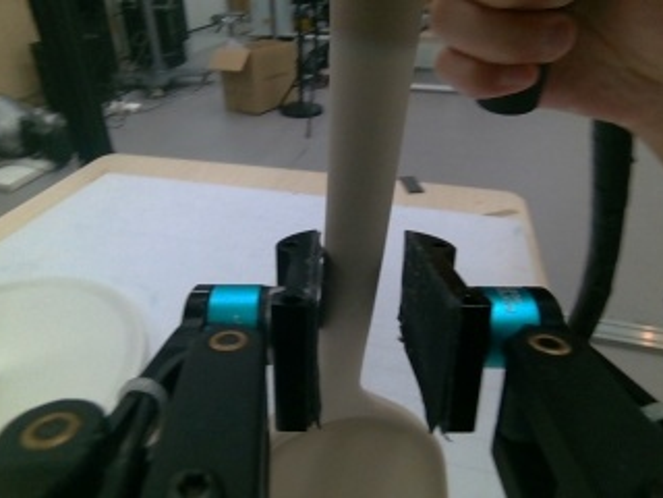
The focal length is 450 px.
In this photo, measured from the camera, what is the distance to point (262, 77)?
105.50 inches

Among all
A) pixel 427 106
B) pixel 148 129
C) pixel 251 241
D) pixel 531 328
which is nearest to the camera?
pixel 531 328

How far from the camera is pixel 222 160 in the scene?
216.5 centimetres

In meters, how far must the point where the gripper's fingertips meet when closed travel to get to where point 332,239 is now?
0.02

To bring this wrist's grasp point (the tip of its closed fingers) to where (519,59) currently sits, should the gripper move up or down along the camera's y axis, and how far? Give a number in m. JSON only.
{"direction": "up", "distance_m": 0.076}

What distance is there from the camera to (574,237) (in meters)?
1.66

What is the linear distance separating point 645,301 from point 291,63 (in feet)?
7.76

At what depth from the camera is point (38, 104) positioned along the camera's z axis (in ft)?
9.18

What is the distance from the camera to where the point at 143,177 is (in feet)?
1.82

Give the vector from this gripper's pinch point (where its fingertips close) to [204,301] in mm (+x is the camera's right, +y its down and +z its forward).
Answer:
(-30, 3, -29)

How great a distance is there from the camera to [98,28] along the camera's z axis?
9.869 feet

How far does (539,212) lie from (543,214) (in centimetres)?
2.4

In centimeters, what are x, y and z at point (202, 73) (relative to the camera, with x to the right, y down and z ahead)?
(-101.5, -136.9, 347.7)

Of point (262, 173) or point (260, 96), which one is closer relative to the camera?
point (262, 173)

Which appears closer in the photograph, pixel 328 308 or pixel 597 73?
pixel 328 308

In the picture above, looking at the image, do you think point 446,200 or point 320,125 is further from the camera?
point 320,125

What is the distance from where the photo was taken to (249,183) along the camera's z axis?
0.58 m

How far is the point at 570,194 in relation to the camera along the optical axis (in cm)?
194.8

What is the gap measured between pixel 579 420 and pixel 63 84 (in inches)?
55.26

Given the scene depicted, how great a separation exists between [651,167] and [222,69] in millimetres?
2342

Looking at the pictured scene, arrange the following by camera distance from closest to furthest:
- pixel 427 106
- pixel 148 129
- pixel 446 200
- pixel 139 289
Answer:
pixel 139 289 < pixel 446 200 < pixel 148 129 < pixel 427 106

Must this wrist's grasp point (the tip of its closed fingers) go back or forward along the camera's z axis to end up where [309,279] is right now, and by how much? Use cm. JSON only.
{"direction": "back", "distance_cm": 2.9}

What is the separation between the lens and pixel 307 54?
309.9cm

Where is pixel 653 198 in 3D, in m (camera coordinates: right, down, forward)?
(1.360, -0.215, 1.932)

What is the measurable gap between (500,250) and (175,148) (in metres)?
2.16

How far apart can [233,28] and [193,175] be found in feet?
11.37

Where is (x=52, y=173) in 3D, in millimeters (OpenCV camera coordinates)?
(-1314, -356, 2066)
